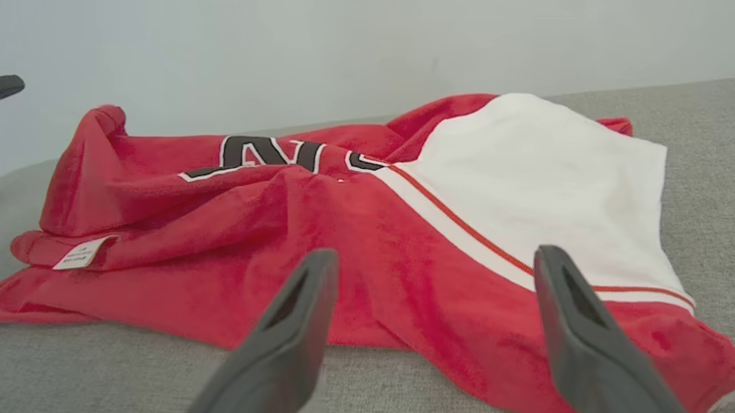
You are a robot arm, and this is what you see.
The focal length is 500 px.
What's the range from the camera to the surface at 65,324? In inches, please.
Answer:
approximately 11.9 inches
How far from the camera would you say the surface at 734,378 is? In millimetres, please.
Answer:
approximately 126 millimetres
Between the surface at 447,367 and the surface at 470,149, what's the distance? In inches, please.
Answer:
approximately 4.3 inches
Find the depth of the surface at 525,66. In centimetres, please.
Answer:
approximately 60.0 centimetres
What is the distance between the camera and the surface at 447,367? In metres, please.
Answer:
approximately 0.191 metres
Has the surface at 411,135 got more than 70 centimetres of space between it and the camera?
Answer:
no
